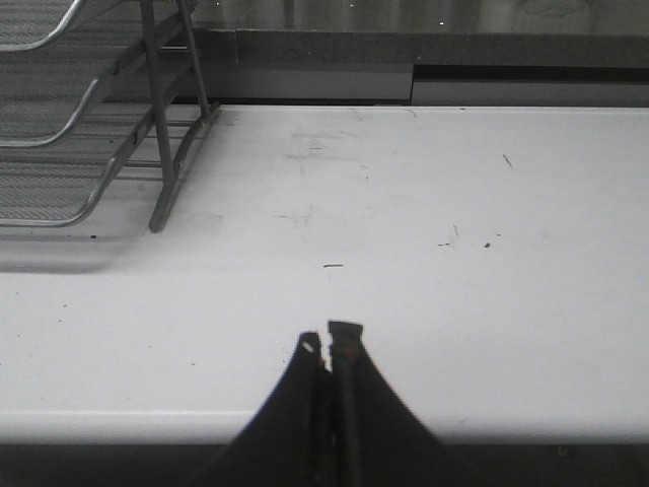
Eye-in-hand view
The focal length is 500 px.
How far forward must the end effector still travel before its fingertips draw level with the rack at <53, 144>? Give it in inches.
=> 9.0 in
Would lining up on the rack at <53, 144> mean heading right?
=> no
